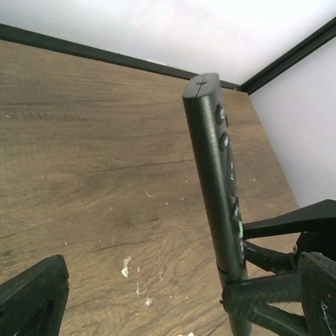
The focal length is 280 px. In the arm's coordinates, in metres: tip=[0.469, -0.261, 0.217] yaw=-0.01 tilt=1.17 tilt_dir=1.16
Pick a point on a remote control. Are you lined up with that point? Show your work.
Remote control: pixel (214, 174)
Spot straight below the gripper: (17, 315)
Gap right in the image ≈ 0.007 m
Gap up in the image ≈ 0.035 m
Image right, in the arm's axes = (cos(yaw), sin(yaw)) = (cos(-0.01), sin(-0.01)) = (1.000, -0.010)
Image up, in the arm's axes = (-sin(yaw), cos(yaw)) = (0.010, 1.000)
Move = gap right × image right + gap up × image up = 0.007 × (1.000, -0.010) + 0.035 × (0.010, 1.000) = (0.007, 0.035) m
Goal = tip + move = (0.469, -0.261) + (0.007, 0.035) = (0.476, -0.226) m
Length of the move = √(0.007² + 0.035²) = 0.036 m
Lined up (within 0.02 m)? 0.036 ≥ 0.02, so no
